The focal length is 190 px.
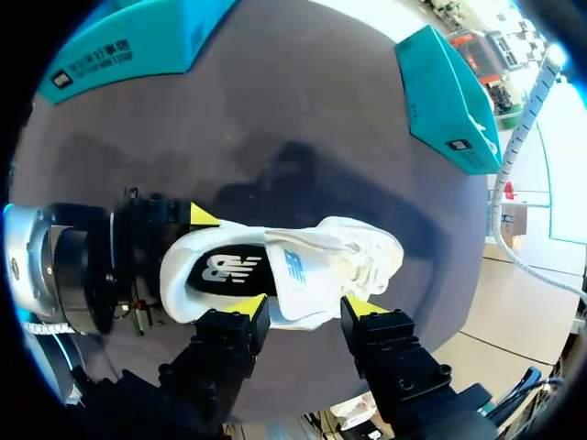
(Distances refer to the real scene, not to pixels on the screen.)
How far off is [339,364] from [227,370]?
34.2cm

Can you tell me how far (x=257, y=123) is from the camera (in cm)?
21.5

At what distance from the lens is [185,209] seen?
0.492ft

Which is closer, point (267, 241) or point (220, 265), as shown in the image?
point (267, 241)

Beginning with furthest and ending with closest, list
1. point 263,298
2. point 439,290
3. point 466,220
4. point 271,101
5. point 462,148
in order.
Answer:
point 466,220 > point 439,290 > point 462,148 > point 271,101 > point 263,298

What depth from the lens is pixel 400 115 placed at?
0.310 meters

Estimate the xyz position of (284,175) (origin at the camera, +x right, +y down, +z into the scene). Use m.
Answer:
(-0.027, -0.062, 0.235)

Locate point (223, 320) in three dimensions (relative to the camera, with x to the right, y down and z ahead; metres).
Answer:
(-0.039, 0.044, 0.076)

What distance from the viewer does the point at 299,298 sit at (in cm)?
13.2

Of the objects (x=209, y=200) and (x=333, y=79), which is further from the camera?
(x=333, y=79)

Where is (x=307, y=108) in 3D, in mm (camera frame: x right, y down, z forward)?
(2, -165, 238)

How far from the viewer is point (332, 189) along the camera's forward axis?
26.2 cm

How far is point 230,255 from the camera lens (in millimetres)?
177

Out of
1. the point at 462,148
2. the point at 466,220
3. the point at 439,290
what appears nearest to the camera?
the point at 462,148

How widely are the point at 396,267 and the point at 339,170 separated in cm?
15.4

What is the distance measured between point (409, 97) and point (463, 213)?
1.235 ft

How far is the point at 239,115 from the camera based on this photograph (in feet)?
0.673

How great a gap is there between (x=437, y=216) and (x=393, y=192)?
168 millimetres

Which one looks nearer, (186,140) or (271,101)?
(186,140)

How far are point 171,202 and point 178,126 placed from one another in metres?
0.111

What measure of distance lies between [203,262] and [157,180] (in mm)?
118

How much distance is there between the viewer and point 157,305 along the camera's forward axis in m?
0.131

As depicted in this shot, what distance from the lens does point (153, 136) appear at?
0.164m
